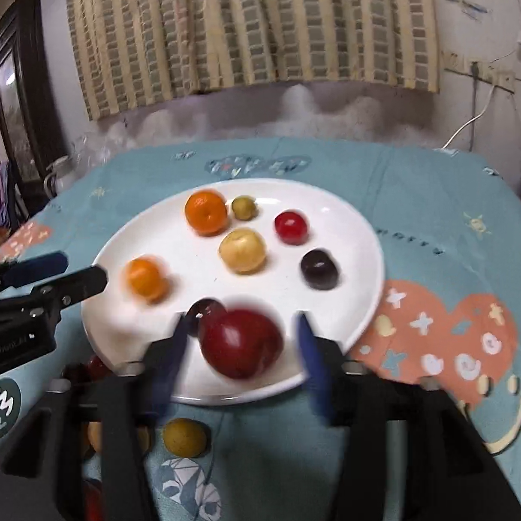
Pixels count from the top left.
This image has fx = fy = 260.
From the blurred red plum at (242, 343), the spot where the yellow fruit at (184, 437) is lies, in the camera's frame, 1in to the left, 2in down and 0in back.
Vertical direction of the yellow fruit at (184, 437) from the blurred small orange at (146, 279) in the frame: down
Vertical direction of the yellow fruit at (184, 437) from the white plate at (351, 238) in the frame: down
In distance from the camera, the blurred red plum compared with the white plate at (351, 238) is closer.
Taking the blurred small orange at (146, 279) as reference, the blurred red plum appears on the right side in the photo.
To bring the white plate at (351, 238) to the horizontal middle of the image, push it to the left.
